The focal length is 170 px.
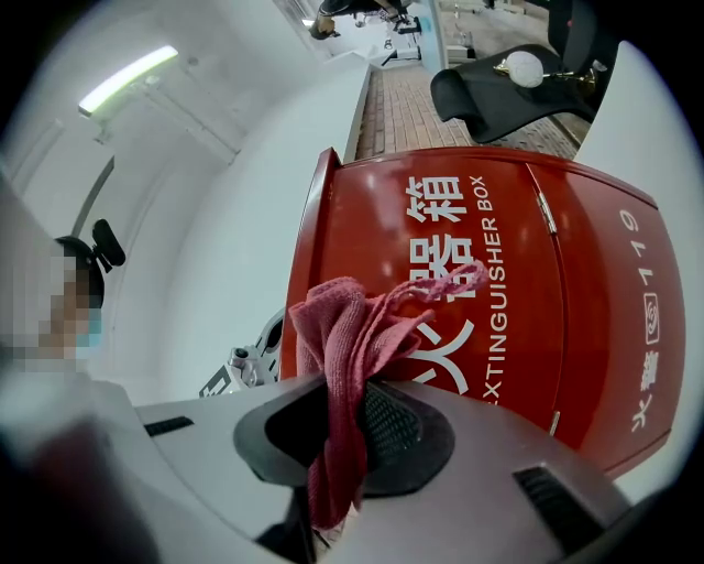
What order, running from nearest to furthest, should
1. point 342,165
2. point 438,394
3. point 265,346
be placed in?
1. point 438,394
2. point 342,165
3. point 265,346

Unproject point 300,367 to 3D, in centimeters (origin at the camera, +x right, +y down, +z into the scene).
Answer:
(-3.3, 5.3, 10.9)

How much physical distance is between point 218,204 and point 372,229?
1525 mm

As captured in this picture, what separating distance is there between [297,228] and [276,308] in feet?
0.956

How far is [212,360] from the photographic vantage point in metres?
0.599

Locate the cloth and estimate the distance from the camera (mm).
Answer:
[347, 331], 98 mm

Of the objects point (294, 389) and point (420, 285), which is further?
point (420, 285)

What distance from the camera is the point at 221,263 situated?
0.738 meters

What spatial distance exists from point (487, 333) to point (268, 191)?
3.207 feet

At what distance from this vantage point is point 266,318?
514mm

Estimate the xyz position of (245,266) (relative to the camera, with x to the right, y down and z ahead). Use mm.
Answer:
(-431, -108, 636)

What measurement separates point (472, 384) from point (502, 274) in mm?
73

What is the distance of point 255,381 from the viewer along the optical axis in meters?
0.155

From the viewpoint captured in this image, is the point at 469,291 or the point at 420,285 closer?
the point at 469,291

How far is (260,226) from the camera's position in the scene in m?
0.669

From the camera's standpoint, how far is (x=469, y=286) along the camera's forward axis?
93 mm

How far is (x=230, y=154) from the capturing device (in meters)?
1.223

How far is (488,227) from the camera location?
93mm
